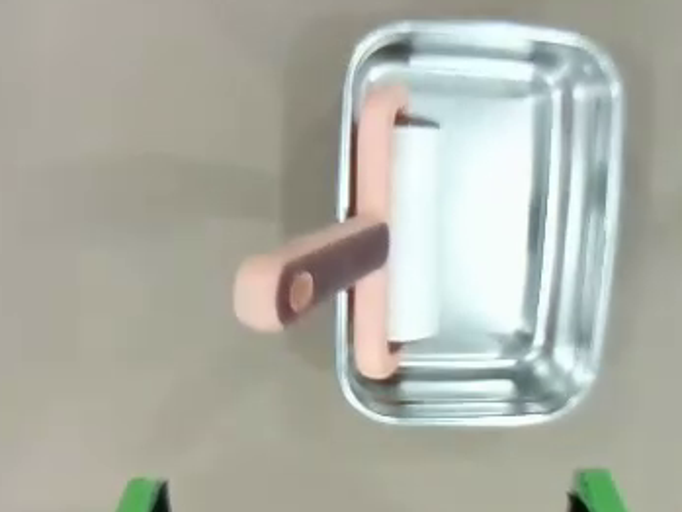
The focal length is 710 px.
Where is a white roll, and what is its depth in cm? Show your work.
Pixel: (415, 143)
Endpoints: (413, 341), (415, 126)
Size in the image = √((415 − 413)² + (341 − 126)²) = 215 px
Actual size ≈ 10.0 cm
Depth = focal length × actual size ÷ size in the image = 710 × 10.0 ÷ 215 = 33.0 cm
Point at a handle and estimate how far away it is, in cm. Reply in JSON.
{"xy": [280, 284], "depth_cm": 20.7}
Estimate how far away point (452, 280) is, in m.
0.376
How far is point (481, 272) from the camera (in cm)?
37.7
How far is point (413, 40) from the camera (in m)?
0.299
